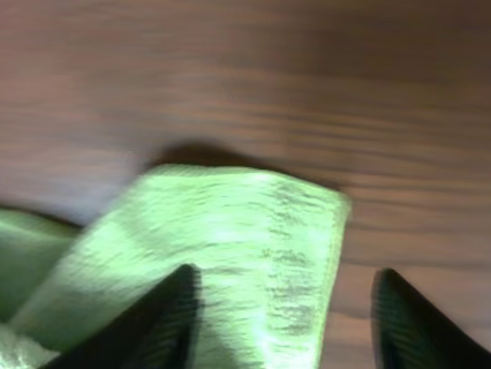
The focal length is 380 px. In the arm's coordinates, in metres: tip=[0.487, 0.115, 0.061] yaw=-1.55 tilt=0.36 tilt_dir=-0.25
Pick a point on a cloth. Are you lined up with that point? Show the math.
Cloth: pixel (31, 281)
Going straight down, the gripper lands at: (271, 228)
Offset right in the image ~ -0.099 m
Offset up in the image ~ -0.021 m
Image right, in the arm's axes = (cos(yaw), sin(yaw)) = (cos(-1.55), sin(-1.55)) = (0.021, -1.000)
Image up, in the arm's axes = (-sin(yaw), cos(yaw)) = (1.000, 0.021)
Move = offset right * image right + offset up * image up = -0.099 * (0.021, -1.000) + (-0.021) * (1.000, 0.021) = (-0.023, 0.099) m
Target = tip + move = (0.487, 0.115) + (-0.023, 0.099) = (0.464, 0.214) m
Length of the move = sqrt((-0.023)**2 + 0.099**2) = 0.102 m
Lined up (within 0.02 m)? 0.102 >= 0.02, so no
